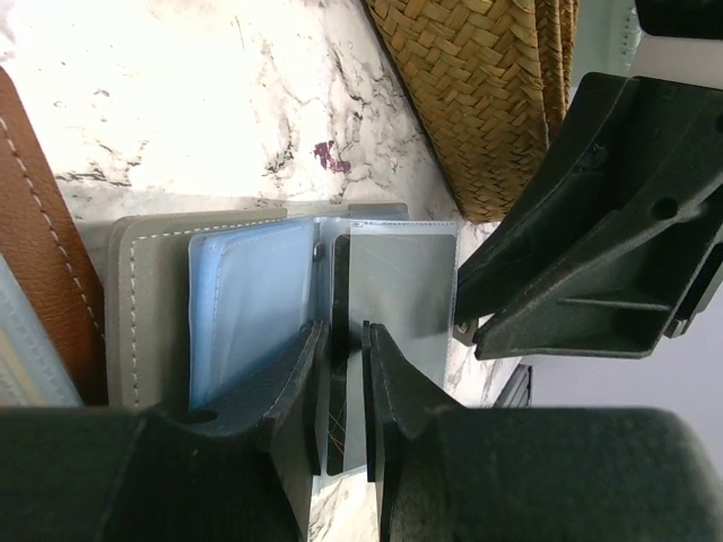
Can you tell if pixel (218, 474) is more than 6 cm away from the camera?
no
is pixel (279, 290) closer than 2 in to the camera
no
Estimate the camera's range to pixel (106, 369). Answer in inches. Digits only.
3.2
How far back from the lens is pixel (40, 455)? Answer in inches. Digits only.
1.2
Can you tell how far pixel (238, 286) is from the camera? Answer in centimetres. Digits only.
9.8
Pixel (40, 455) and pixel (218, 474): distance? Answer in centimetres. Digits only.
2.2
